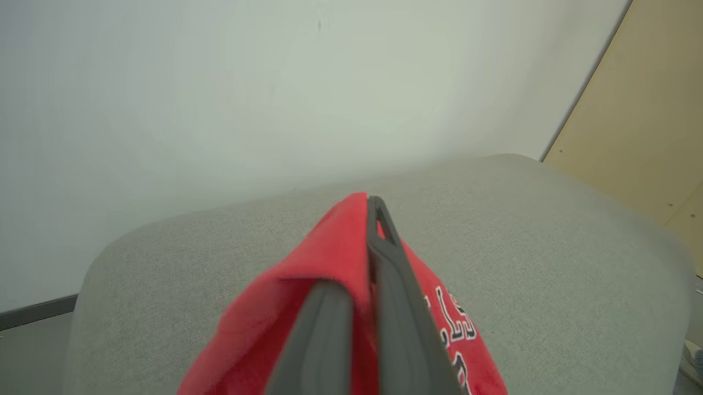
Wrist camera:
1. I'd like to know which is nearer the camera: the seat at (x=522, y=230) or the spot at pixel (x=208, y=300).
spot at pixel (x=208, y=300)
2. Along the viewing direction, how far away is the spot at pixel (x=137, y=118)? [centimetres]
44.0
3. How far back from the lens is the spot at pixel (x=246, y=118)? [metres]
0.516
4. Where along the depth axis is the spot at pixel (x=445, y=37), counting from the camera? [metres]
0.571
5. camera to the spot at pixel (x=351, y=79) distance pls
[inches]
21.7
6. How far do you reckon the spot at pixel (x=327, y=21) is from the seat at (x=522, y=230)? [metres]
0.473
